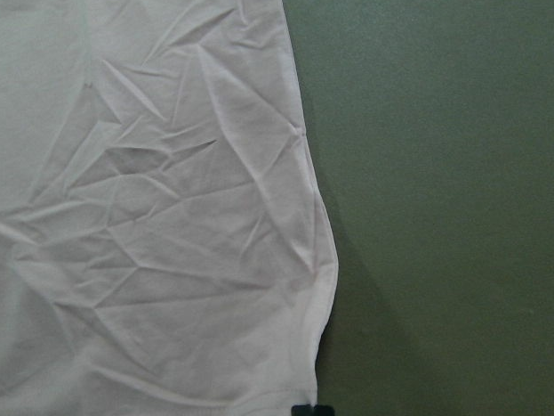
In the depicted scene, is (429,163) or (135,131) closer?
(429,163)

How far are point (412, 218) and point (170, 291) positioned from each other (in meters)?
0.126

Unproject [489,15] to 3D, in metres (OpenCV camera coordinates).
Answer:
(0.108, -0.097, 0.207)

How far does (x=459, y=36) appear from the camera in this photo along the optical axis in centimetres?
20.8

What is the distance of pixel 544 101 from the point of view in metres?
0.198

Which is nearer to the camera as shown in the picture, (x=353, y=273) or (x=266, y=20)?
(x=353, y=273)

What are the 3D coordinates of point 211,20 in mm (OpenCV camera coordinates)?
(-36, -104, 228)

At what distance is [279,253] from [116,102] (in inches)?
4.82

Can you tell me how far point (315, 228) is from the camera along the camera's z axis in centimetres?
20.4

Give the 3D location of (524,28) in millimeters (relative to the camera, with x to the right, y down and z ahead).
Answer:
(123, -89, 204)

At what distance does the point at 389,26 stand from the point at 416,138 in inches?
2.43

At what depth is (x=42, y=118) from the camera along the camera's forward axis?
0.232 m

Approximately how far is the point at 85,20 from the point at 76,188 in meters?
0.097

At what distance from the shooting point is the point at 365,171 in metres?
0.206

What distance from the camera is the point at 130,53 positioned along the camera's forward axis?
23.0 centimetres

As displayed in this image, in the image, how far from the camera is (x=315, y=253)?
0.203 m

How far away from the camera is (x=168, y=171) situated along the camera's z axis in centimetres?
21.9

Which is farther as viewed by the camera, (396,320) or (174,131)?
(174,131)

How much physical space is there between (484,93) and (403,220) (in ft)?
0.245

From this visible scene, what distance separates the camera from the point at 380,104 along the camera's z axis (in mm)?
209

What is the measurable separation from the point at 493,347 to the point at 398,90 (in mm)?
131
